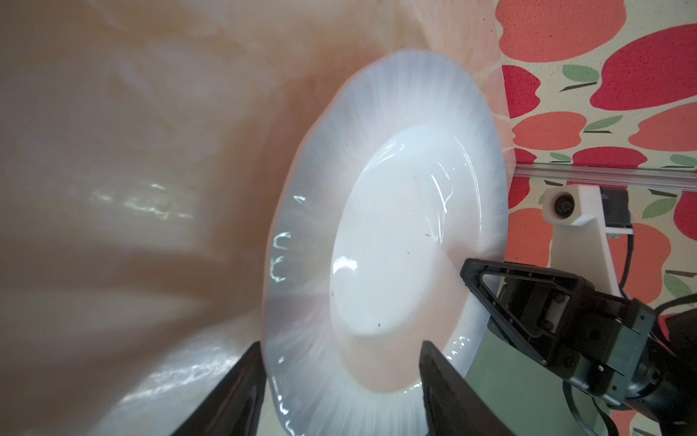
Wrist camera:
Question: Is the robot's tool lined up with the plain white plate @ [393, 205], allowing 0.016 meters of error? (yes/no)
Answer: No

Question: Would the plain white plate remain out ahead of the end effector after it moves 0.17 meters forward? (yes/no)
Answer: No

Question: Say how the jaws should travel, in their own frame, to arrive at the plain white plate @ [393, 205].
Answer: Right 0.031 meters / up 0.023 meters / forward 0.077 meters

